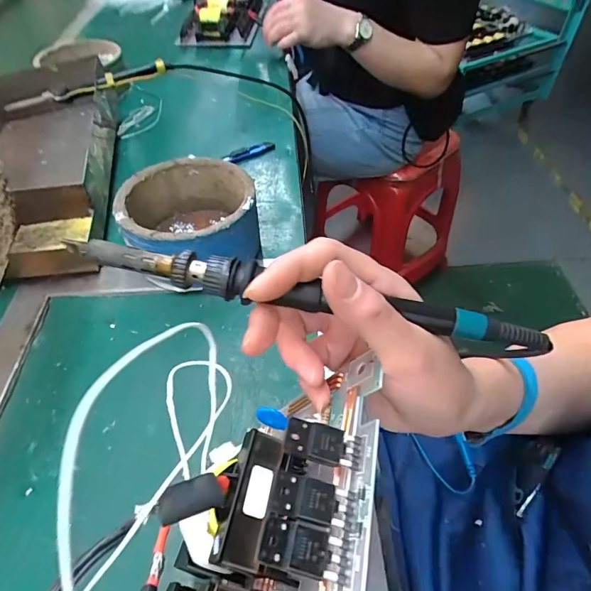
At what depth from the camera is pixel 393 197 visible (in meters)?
1.102

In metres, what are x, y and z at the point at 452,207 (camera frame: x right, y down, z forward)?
(0.476, -0.269, 1.250)

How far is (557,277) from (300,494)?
5.091 ft

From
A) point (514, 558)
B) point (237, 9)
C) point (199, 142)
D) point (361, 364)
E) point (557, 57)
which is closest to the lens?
point (361, 364)

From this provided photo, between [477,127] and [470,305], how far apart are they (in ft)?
4.022

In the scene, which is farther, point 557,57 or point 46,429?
point 557,57

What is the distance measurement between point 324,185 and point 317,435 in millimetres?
953

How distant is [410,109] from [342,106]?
0.507 ft

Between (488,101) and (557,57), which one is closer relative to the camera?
(488,101)

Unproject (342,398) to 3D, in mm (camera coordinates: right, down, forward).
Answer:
(24, 53, 211)

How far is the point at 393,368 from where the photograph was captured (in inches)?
7.31

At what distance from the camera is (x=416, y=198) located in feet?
3.687

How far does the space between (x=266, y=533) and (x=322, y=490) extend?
0.085 ft

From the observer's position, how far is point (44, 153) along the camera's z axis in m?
0.508

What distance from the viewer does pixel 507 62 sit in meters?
1.942

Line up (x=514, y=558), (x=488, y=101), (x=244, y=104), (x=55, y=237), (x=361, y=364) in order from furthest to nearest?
(x=488, y=101), (x=244, y=104), (x=55, y=237), (x=514, y=558), (x=361, y=364)

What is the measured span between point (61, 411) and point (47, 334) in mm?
77

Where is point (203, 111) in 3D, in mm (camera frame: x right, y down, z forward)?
(-140, -280, 628)

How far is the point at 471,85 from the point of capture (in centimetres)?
185.0

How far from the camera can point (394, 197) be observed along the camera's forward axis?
43.38 inches

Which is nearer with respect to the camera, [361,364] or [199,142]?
[361,364]

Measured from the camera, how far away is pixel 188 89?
1.968 feet

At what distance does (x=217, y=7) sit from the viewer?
73.5 centimetres
